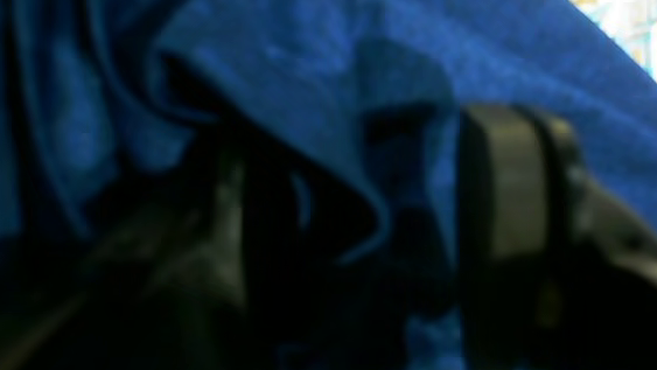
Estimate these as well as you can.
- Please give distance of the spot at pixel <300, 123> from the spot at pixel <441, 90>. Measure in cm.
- approx. 3.3 cm
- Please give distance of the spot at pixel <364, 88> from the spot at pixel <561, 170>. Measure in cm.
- approx. 4.5 cm
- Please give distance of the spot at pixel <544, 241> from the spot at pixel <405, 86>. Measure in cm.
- approx. 4.7 cm
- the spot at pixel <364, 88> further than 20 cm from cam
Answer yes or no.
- no
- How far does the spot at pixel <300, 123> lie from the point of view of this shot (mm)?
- approx. 106 mm
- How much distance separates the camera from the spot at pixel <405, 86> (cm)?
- approx. 12.1 cm
